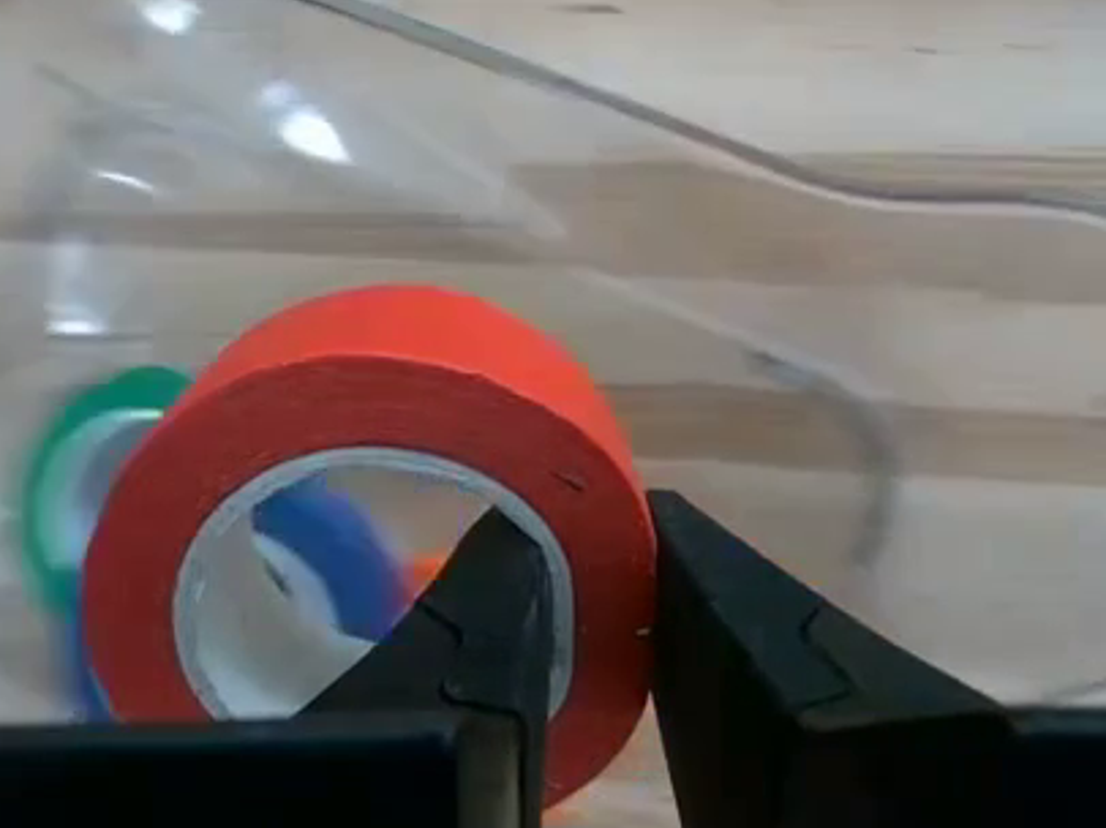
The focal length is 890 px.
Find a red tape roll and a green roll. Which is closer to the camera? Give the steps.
Red tape roll: pixel (396, 363), depth ≈ 8.7 cm
Green roll: pixel (104, 418), depth ≈ 19.2 cm
Compare the depths: 8.7 < 19.2
Answer: red tape roll
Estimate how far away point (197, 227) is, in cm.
22.7
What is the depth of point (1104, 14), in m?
0.20
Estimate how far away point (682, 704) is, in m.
0.08
